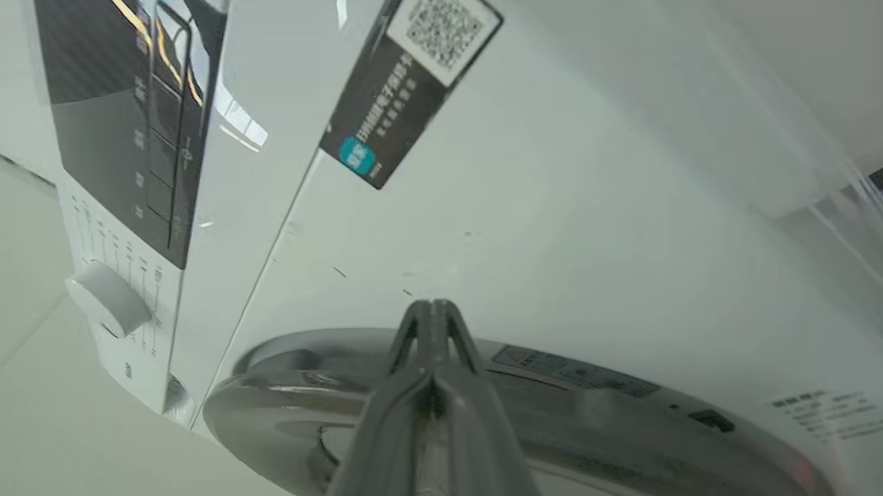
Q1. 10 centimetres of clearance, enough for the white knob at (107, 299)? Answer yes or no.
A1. yes

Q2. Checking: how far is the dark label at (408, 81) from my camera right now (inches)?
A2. 5.4 inches

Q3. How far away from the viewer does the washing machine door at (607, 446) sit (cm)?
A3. 17.8 centimetres

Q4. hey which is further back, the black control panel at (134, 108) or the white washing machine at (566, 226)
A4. the black control panel

